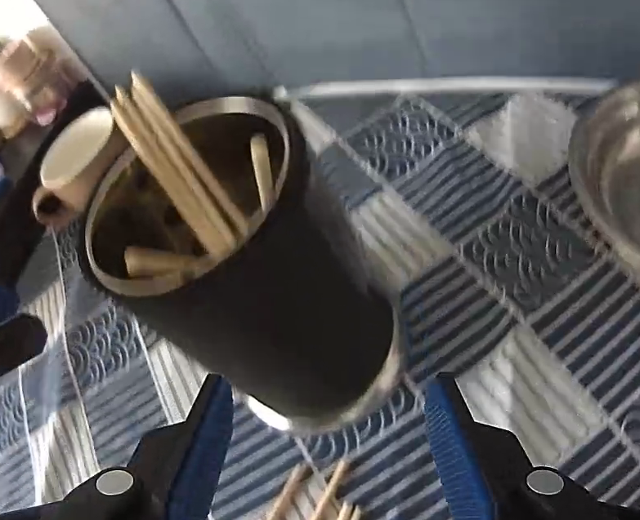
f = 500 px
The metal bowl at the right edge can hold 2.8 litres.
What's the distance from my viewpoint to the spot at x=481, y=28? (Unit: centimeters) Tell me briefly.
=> Roughly 33.5 centimetres.
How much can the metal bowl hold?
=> 2.8 litres
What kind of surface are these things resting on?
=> They are on a surface with a blue, grey and white patchwork pattern of stripes and scallops.
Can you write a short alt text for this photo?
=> A robot gripper approaches a dark cylindrical container holding wooden sticks on a patterned surface.
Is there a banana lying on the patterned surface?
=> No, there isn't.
